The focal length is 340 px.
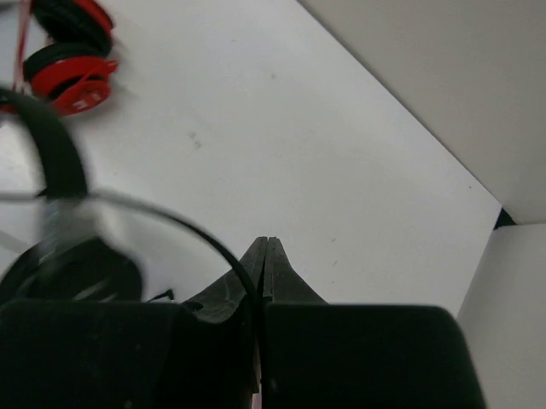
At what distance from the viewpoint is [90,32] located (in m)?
0.375

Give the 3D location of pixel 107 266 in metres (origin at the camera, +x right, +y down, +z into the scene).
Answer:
(-0.091, 0.034, 0.174)

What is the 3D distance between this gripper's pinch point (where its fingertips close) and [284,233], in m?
0.360

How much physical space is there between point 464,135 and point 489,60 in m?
0.162

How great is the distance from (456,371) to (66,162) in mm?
178

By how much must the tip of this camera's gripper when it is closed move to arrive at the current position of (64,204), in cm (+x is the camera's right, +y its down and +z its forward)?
(-9.6, -1.8, 0.7)

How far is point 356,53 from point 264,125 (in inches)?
9.06

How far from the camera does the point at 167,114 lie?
466 millimetres

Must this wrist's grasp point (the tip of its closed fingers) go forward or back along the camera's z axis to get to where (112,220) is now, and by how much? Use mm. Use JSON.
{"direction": "forward", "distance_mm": 274}

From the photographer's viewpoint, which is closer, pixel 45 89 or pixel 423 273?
pixel 45 89

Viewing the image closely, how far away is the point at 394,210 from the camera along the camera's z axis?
0.590 metres

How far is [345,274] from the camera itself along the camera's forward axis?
538mm

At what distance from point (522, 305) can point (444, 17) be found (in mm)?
493

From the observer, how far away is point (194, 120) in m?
0.479

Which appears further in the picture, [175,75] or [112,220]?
[175,75]

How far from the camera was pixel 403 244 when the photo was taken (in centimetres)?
58.8

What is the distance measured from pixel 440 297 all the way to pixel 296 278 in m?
0.603

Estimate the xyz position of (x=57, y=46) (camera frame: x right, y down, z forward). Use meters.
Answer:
(-0.234, -0.164, 0.348)

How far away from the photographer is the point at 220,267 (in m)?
0.466

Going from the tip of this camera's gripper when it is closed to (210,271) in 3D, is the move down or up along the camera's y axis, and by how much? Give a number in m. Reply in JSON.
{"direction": "down", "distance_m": 0.076}

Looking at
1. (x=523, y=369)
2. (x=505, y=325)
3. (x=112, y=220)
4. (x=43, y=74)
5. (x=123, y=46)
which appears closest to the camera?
(x=43, y=74)

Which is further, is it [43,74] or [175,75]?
[175,75]

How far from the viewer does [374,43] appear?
556mm

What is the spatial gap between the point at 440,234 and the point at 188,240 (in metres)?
0.457

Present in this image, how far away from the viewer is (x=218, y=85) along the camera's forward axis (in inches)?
19.64

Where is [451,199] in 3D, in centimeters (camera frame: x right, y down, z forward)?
(33.1, -0.4, 64.4)

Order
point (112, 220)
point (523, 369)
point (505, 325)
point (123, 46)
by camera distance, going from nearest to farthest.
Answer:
point (112, 220) < point (123, 46) < point (523, 369) < point (505, 325)
